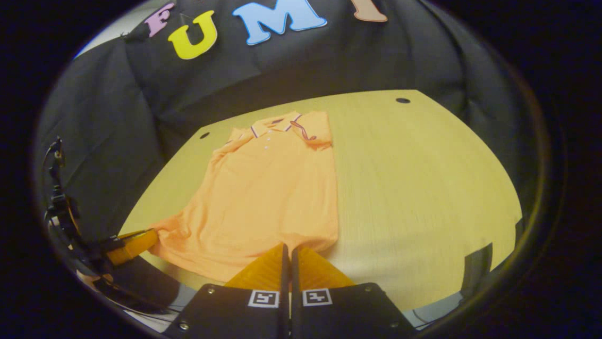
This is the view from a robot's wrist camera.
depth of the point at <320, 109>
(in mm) 547 mm
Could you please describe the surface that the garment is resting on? It is resting on a light, yellowish wooden-looking table.
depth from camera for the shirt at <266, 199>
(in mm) 296 mm
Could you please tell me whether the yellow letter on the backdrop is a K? No, it's a U.
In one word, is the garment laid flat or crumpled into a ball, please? Flat
